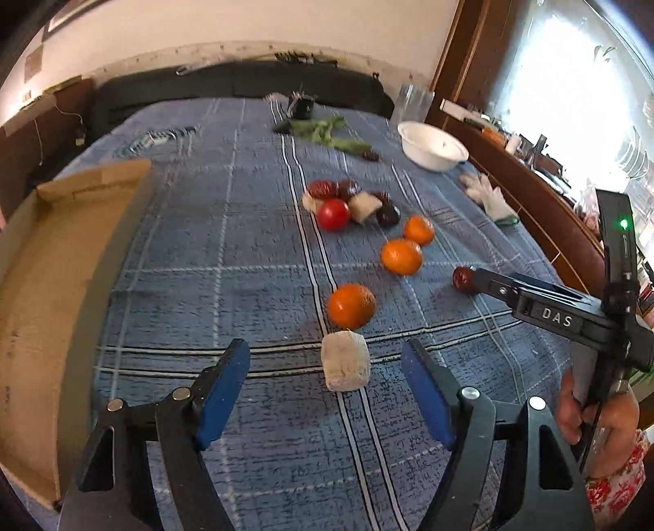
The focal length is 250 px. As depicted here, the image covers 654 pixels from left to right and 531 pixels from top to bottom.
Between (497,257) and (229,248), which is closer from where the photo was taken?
(229,248)

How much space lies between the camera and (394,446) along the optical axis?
118 millimetres

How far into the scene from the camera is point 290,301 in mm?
173

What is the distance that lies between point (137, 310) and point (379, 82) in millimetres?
1505

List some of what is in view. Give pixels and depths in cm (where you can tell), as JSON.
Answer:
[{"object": "floral sleeve", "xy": [617, 486]}, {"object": "red tomato", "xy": [334, 215], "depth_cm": 21.7}, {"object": "shallow cardboard box", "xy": [49, 286]}, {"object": "pale cut chunk", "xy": [346, 362], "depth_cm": 12.8}]

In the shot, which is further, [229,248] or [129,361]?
[229,248]

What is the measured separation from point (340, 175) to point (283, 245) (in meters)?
0.155

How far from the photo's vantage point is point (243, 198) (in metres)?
0.238

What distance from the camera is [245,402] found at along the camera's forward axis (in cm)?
12.0

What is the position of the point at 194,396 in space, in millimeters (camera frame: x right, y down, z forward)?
(-43, 39, 67)

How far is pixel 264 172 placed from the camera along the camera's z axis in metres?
0.275

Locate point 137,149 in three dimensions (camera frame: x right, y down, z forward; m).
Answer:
(-0.301, -0.200, 0.279)

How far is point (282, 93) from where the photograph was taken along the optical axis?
1018 millimetres

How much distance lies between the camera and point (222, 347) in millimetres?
139

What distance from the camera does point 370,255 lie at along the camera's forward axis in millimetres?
222

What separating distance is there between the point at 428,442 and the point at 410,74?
5.838 feet
